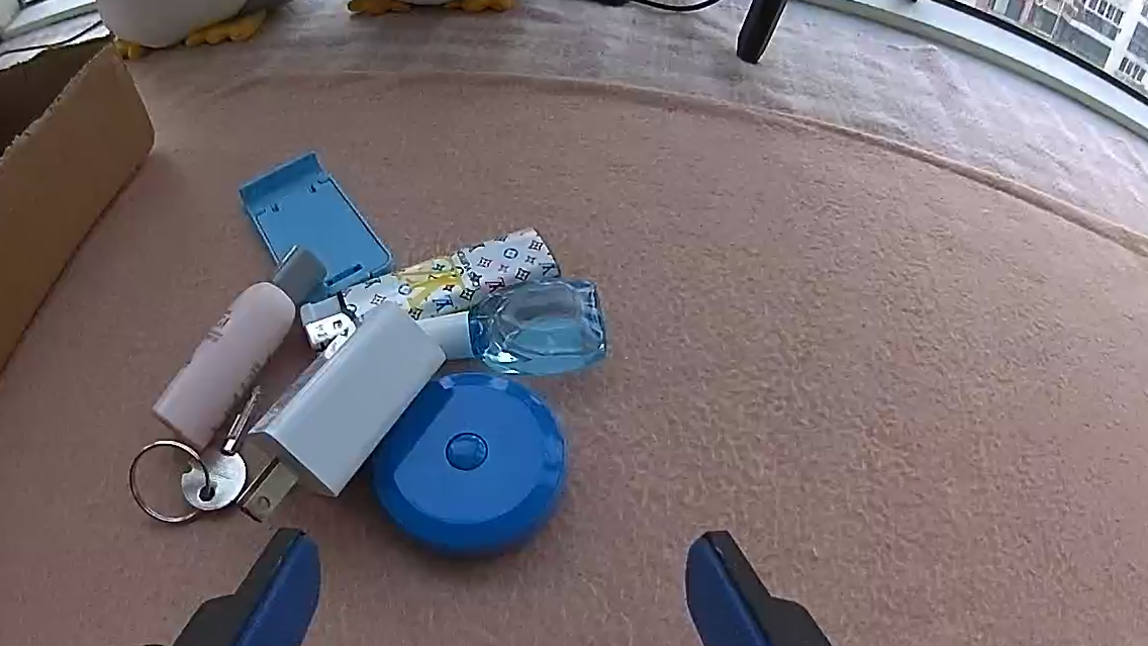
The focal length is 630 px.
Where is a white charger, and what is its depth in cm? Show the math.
Position in the image: (331, 419)
Opposite edges: (293, 382), (370, 454)
Span in pixels = sqrt((370 - 293)^2 + (454 - 382)^2) = 105 px
Actual span ≈ 2.5 cm
Depth = focal length * actual span / span in pixels = 630 * 2.5 / 105 = 15.0 cm
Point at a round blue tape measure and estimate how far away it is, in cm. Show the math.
Position in the image: (472, 464)
Opposite edges: (419, 540), (531, 390)
Span in pixels = sqrt((531 - 419)^2 + (540 - 390)^2) = 187 px
Actual span ≈ 4.8 cm
Depth = focal length * actual span / span in pixels = 630 * 4.8 / 187 = 16.2 cm
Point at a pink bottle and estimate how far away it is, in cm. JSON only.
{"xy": [247, 336], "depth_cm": 17.3}
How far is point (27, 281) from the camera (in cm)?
20.0
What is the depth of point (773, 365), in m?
0.178
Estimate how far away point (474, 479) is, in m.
0.149
